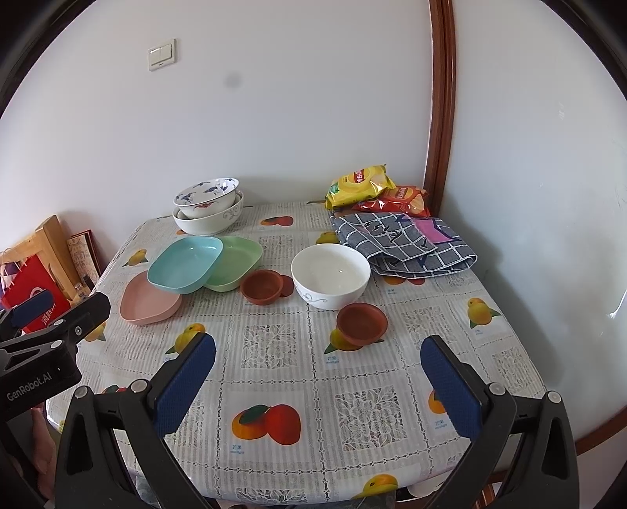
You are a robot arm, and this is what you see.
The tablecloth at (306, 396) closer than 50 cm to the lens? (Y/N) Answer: Y.
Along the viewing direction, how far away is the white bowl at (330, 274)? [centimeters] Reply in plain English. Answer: Estimated at 41 cm.
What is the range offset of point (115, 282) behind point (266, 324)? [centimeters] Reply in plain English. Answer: The gap is 7 cm.
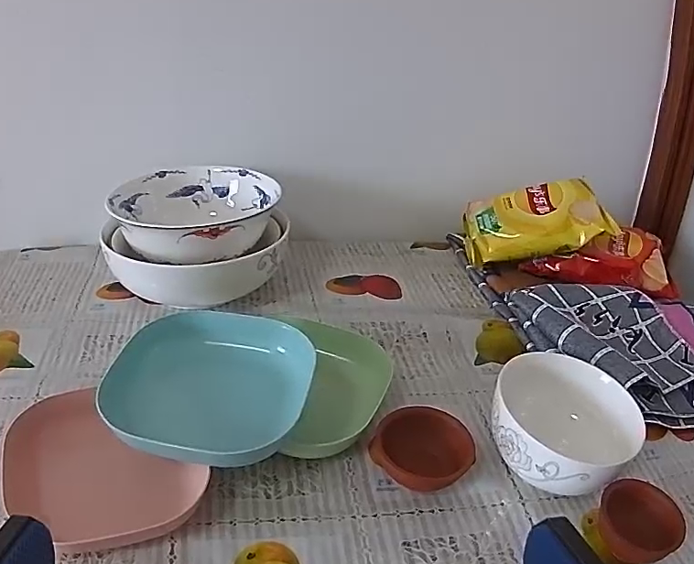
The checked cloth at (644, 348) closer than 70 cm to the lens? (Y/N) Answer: Y.
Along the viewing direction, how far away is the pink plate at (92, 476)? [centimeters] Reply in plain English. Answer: Estimated at 34 cm.
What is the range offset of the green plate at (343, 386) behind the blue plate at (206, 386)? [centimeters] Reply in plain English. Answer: The gap is 6 cm.
